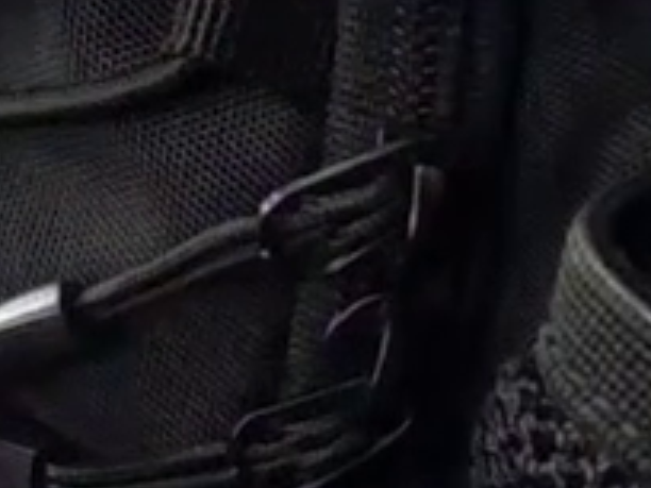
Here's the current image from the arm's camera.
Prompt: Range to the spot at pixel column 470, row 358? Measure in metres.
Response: 0.105 metres

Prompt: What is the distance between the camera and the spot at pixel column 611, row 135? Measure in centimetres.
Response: 9.7 centimetres

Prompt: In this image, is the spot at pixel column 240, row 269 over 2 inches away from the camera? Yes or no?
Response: yes

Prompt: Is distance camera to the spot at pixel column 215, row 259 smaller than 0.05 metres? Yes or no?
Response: no

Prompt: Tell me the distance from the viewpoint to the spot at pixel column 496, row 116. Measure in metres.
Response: 0.099 metres

